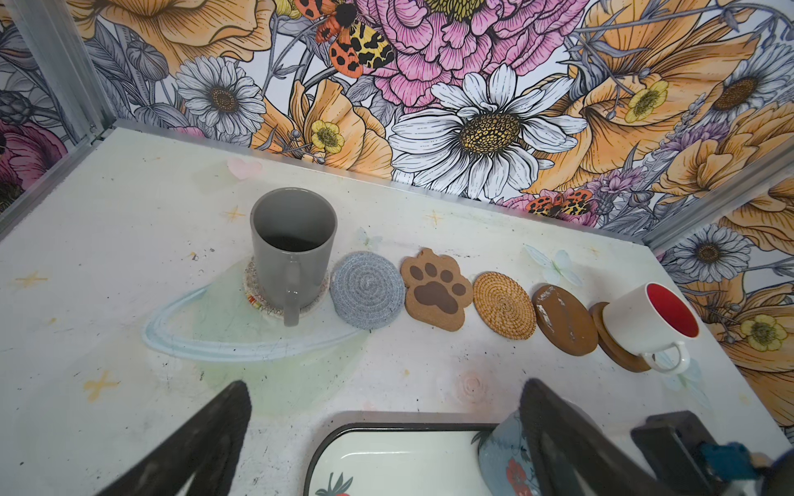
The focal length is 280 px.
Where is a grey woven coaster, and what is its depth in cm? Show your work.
Position in the image: (367, 290)
Edges: (355, 252), (379, 328)
Span in the image = sqrt((379 - 355)^2 + (328 - 252)^2) = 80 px
Physical span: about 10.9 cm
Depth = focal length * physical span / span in the image = 280 * 10.9 / 80 = 38.1 cm
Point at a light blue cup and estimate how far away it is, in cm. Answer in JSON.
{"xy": [503, 455], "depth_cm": 25.0}
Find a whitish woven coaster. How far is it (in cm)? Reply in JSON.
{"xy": [253, 292], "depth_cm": 33.5}
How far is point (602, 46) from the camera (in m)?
0.405
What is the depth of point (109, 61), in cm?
40.8
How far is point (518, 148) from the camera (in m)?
0.525
